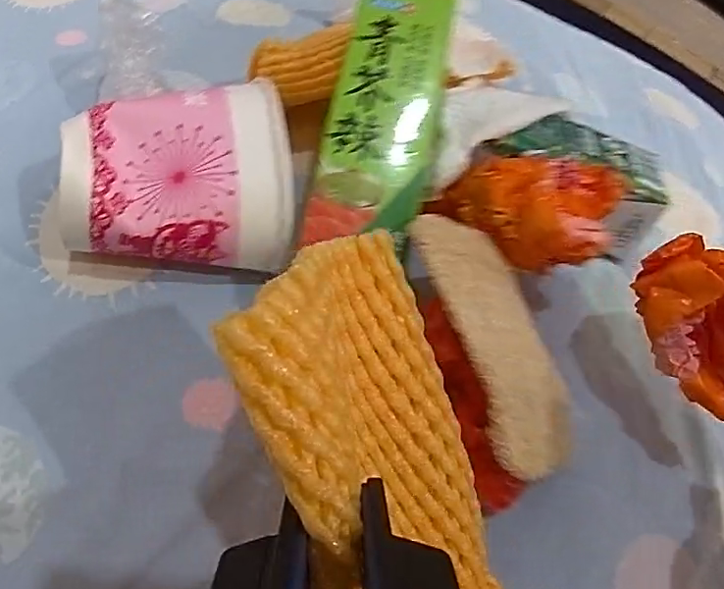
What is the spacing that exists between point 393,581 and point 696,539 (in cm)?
21.4

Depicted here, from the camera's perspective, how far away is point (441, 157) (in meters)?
0.239

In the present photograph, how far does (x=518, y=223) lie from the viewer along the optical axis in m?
0.230

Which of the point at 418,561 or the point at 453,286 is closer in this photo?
the point at 418,561

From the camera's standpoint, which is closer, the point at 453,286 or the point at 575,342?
the point at 453,286

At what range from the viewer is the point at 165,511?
0.588ft

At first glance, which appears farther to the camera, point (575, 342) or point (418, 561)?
point (575, 342)

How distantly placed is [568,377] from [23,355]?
22.2cm

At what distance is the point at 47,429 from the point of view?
18.3cm

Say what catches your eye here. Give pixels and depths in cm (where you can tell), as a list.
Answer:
- pink paper cup (178, 183): 20.4 cm
- green box (384, 124): 21.6 cm
- yellow foam net (344, 379)

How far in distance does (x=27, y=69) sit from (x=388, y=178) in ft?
0.719

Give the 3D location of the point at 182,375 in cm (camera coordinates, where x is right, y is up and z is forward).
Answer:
(-6.4, -2.8, 20.8)

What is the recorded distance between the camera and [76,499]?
17.3 centimetres

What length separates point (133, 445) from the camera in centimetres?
18.9

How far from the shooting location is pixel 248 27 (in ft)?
1.115

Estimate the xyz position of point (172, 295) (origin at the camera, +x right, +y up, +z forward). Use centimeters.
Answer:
(-7.3, 0.0, 22.4)

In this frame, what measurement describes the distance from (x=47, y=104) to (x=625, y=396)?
31.4 cm

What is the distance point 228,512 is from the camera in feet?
0.607
